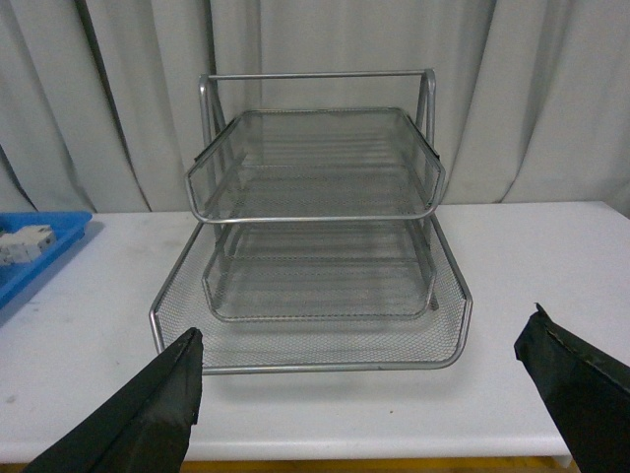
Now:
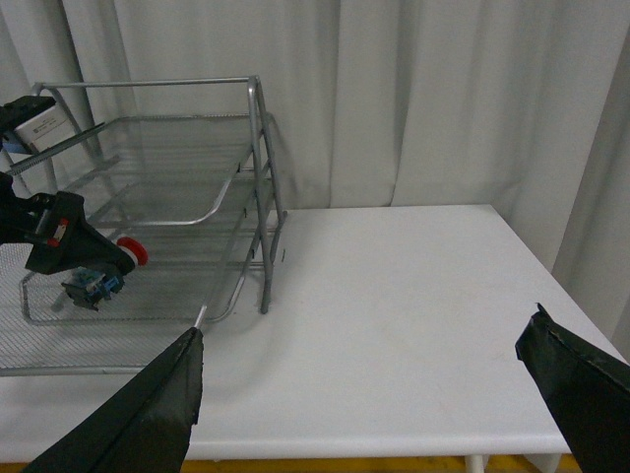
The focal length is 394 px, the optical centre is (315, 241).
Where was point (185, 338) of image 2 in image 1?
on the gripper
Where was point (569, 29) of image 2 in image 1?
[570, 31]
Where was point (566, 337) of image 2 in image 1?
on the gripper
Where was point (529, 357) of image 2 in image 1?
on the gripper
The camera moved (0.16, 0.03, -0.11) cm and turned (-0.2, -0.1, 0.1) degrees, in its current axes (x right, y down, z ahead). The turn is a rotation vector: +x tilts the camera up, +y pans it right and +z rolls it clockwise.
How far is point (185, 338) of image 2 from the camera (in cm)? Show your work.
Same point in image 1: it moves with the camera, so can't triangulate
Depth ≈ 9.2 cm
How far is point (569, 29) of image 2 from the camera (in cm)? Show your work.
Same point in image 1: (570, 31)
Lens distortion: small
Without the rotation = (570, 31) rotated by (0.2, 0.1, -0.1) degrees = (571, 29)
Parallax in x = 571 - 569 = 2 px, too small to triangulate
Depth ≈ 55.0 cm
